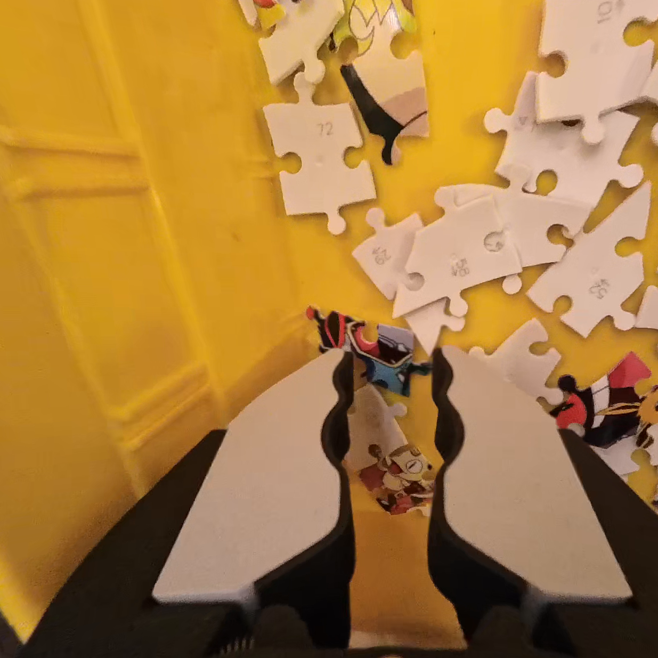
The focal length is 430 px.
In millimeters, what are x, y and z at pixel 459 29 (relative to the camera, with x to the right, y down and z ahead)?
(33, -71, 113)

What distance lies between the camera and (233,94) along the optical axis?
0.413 feet

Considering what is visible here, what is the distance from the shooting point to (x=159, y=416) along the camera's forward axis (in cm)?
9.4

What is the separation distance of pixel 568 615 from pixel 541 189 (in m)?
0.102

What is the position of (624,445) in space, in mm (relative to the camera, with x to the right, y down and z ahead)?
(98, 39, 125)

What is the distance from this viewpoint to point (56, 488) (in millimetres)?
75

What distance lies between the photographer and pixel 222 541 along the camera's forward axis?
0.224 feet

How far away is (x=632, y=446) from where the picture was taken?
0.125 meters

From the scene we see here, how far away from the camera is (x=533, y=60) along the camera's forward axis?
0.359ft

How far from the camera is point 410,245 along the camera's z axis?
0.129 metres

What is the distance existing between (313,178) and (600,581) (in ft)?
0.392

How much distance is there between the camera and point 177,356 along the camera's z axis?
100 millimetres

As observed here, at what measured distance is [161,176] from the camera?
0.101m

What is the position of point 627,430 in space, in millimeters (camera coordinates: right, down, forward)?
(96, 33, 121)
